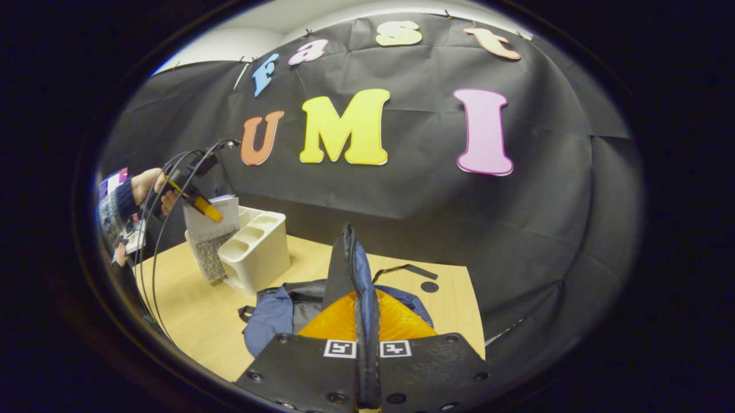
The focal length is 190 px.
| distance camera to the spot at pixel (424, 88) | 42.2 cm. |
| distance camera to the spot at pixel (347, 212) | 65.6 cm. |
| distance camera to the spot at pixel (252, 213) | 55.8 cm. |
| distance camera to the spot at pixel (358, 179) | 60.5 cm. |
